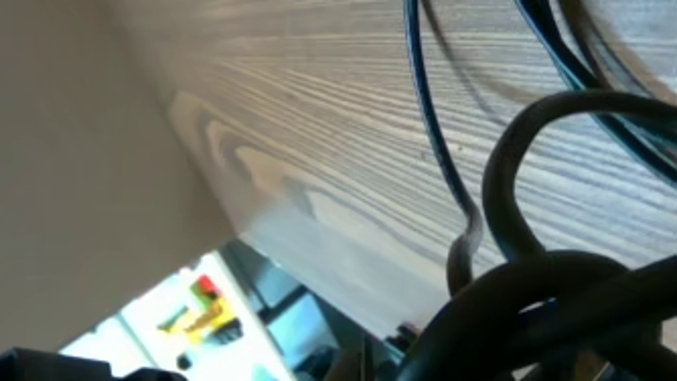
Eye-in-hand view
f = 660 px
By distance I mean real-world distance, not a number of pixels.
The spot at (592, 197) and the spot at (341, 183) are 23.0 centimeters apart.
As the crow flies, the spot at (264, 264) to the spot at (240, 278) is 12.2 centimeters.
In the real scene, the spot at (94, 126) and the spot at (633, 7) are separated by 67.4 centimeters, point to point.
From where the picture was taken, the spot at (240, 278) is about 221.0 centimeters away.
